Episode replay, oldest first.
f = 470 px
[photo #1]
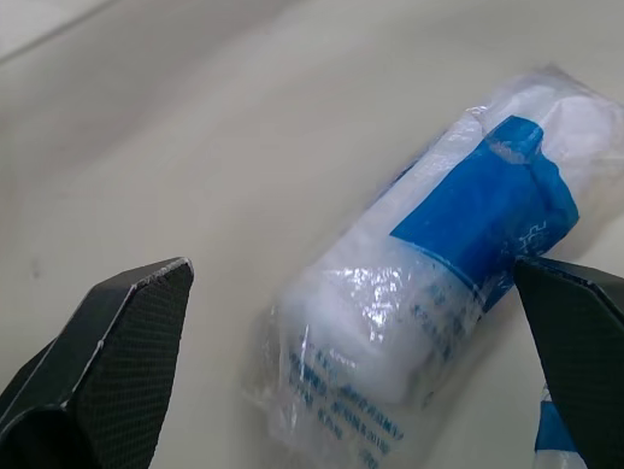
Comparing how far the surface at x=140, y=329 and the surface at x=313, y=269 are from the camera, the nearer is the surface at x=140, y=329.
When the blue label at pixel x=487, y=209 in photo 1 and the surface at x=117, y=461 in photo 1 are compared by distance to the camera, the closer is the surface at x=117, y=461 in photo 1.
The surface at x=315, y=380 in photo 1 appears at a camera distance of 3.8 inches.
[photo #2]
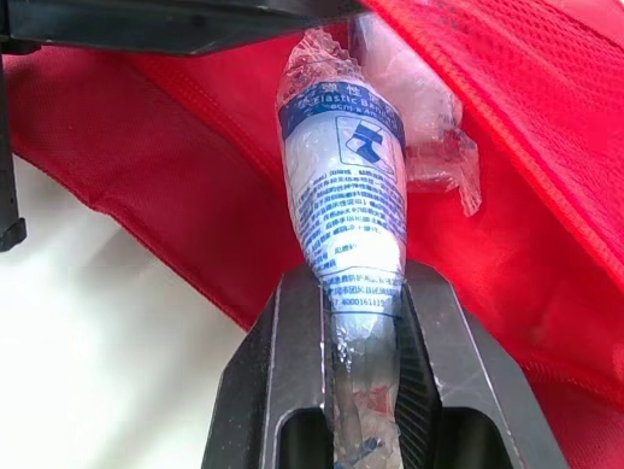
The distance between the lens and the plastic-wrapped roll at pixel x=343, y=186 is 3.3 inches.
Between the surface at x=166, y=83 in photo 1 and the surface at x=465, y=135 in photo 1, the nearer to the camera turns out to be the surface at x=465, y=135 in photo 1.
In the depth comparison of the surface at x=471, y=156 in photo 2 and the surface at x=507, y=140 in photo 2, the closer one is the surface at x=507, y=140 in photo 2.
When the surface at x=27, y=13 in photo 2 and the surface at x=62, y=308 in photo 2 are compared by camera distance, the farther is the surface at x=62, y=308 in photo 2.
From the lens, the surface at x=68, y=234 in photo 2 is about 5.5 inches away.
